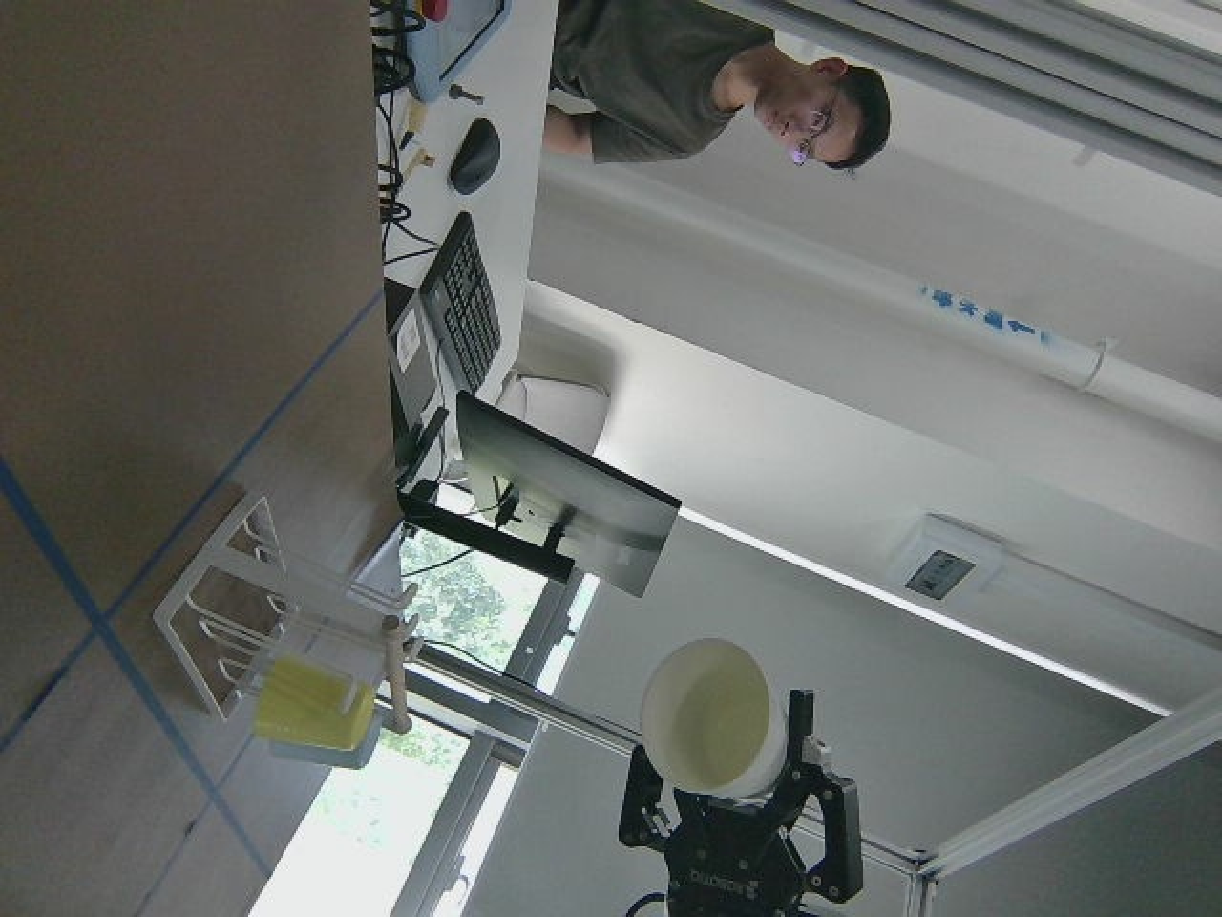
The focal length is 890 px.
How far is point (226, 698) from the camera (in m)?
0.870
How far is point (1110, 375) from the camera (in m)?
2.434
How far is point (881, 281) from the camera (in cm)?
249.8
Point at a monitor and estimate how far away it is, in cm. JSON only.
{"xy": [566, 511], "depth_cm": 126.5}
